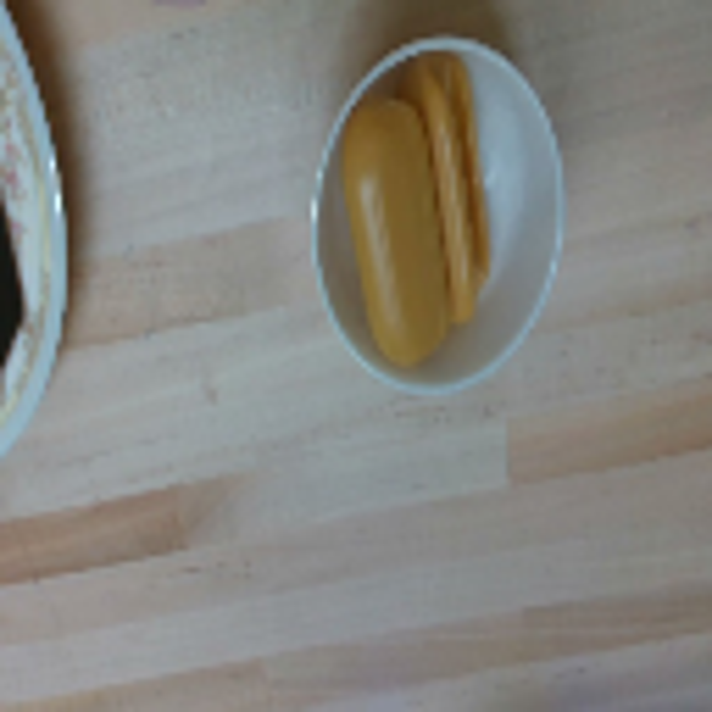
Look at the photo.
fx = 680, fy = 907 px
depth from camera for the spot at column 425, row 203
approx. 30.4 centimetres
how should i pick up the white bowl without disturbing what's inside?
grip it by the rim and keep it level
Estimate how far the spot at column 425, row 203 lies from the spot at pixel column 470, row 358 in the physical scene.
approx. 5.8 centimetres
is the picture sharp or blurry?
it's pretty blurry and low-res, so fine details are soft.
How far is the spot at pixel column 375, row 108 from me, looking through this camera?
approx. 29.3 centimetres
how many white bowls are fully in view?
just one
